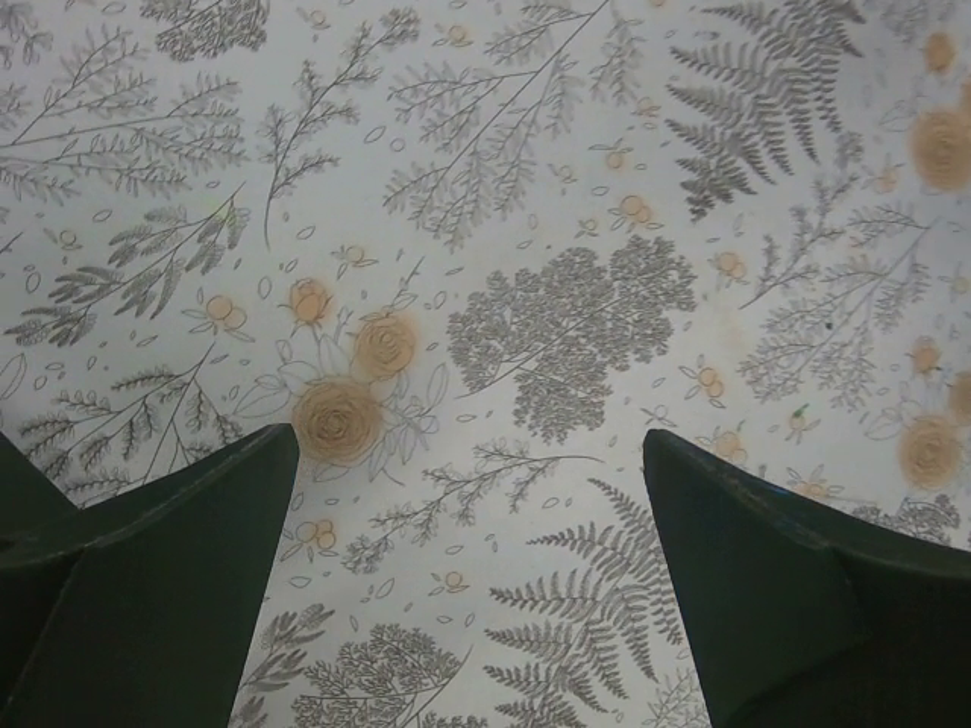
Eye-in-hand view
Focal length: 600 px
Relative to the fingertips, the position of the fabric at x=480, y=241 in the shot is higher.
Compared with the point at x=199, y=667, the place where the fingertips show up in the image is higher.
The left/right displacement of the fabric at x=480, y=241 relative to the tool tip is 0.4 cm right.
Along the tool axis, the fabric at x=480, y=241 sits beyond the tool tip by 14.6 cm.
